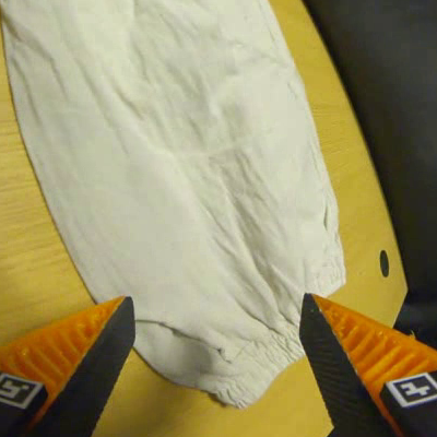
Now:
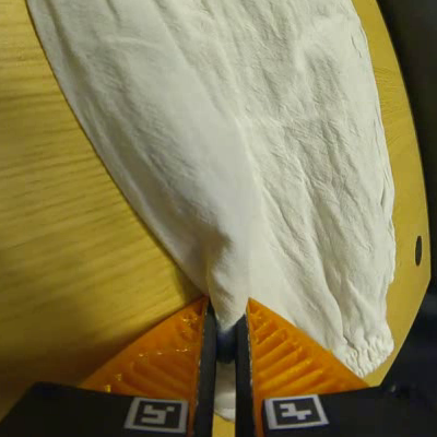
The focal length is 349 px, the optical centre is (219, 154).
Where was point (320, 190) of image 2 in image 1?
[239, 199]
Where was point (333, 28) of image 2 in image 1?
[241, 81]
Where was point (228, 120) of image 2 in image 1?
[161, 153]
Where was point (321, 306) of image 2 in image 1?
[251, 287]
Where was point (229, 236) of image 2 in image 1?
[163, 225]
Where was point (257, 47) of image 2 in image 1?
[180, 102]
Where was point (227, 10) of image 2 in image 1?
[158, 78]
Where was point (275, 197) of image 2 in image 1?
[202, 204]
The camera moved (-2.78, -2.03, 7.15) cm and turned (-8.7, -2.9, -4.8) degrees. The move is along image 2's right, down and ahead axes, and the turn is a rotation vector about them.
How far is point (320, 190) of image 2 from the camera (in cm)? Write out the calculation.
Match in image 1: (239, 199)
Lens distortion: too large to triangulate
Depth: about 16.7 cm
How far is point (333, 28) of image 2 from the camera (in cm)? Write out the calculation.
Match in image 1: (241, 81)
Lens distortion: too large to triangulate
Depth: about 18.0 cm
